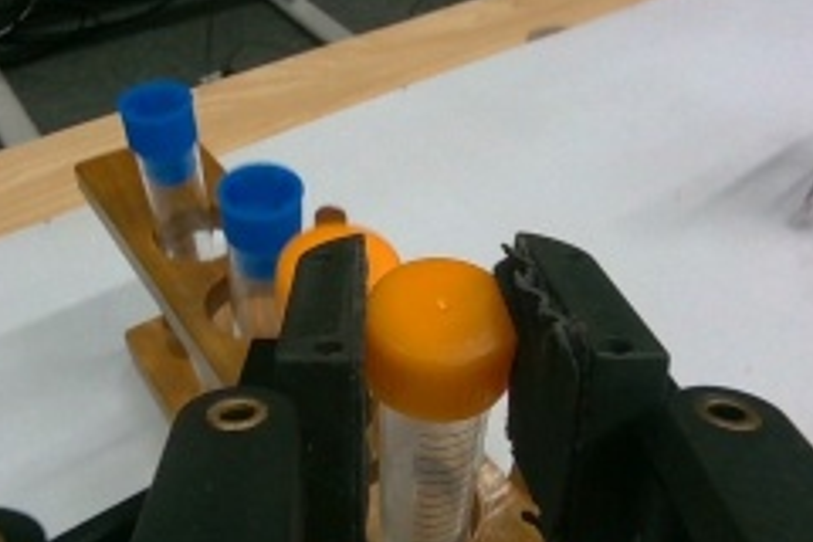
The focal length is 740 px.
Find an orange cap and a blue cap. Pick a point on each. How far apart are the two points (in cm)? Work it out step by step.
Orange cap: pixel (442, 326), depth ≈ 8.3 cm
Blue cap: pixel (157, 103), depth ≈ 16.0 cm
Offset across the image ≈ 6.9 cm
Depth offset = 16.0 − 8.3 = 7.7 cm
Total distance = √(offset across the image² + depth offset²) = √(6.9² + 7.7²) = 10.3 cm
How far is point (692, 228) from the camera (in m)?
0.325
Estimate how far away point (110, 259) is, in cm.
29.7
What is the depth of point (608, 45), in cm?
45.0
